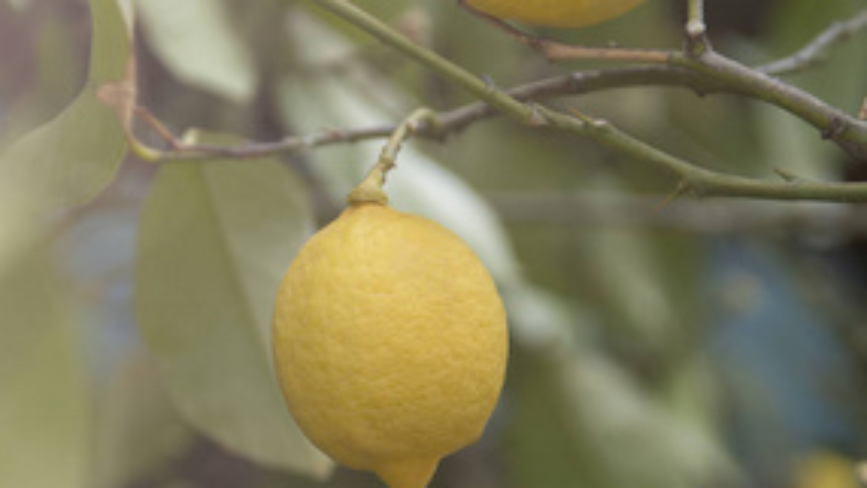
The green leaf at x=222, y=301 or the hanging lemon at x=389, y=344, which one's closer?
hanging lemon
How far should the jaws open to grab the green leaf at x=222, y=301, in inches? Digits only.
1.7
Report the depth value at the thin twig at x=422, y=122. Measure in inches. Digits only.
23.2
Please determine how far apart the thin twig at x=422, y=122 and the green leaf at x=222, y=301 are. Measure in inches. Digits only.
3.6
